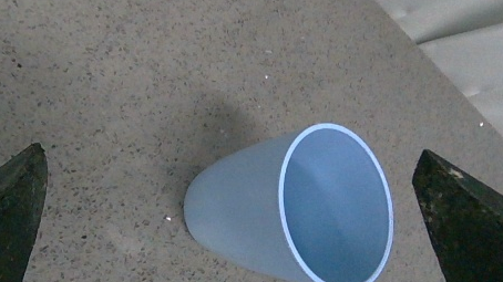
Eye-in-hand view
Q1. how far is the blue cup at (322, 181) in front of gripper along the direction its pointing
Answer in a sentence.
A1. The blue cup at (322, 181) lies ahead of the gripper tips, along the gripper axis, by 11.7cm.

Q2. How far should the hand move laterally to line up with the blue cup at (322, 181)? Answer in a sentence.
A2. With respect to the gripper tips, the lateral displacement of the blue cup at (322, 181) is 7.0cm right.

